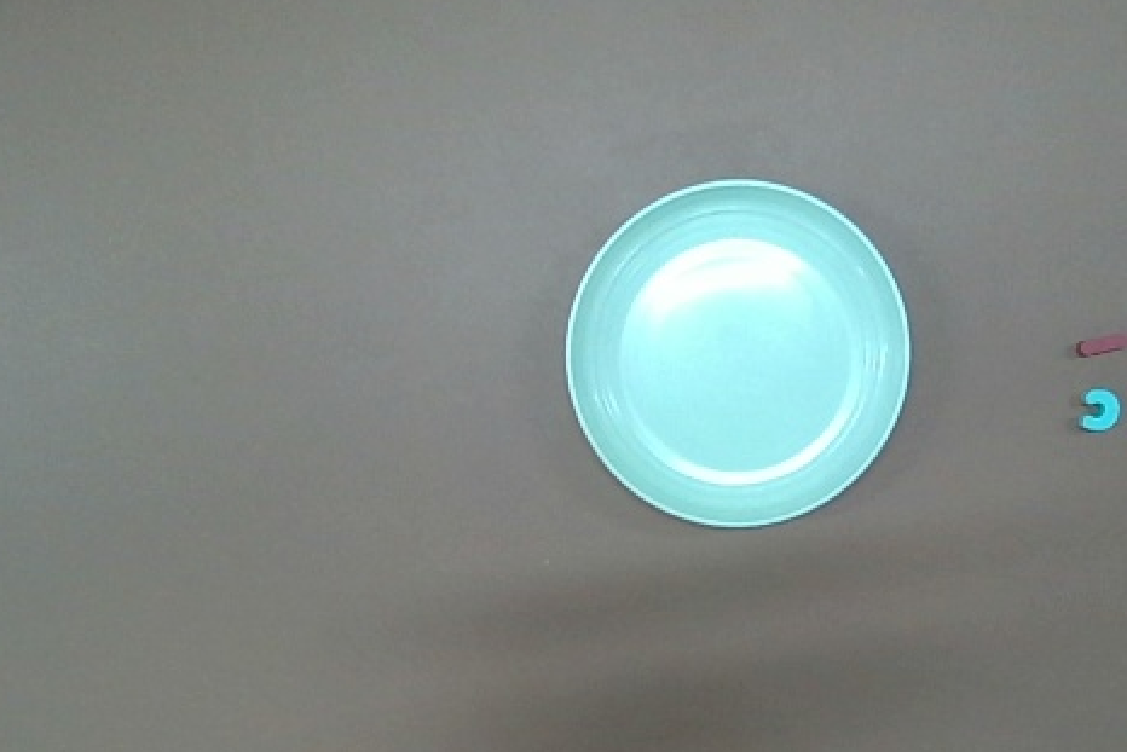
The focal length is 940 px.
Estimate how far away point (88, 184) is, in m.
0.552
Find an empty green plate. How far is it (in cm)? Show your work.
Location: (738, 351)
Edge pixels: (737, 180), (737, 528)
Apparent size = 528 − 180 = 348 px
Actual size ≈ 20.0 cm
Depth = focal length × actual size / apparent size = 940 × 20.0 / 348 = 54.0 cm
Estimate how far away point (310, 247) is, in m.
0.555
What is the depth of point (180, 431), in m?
0.574
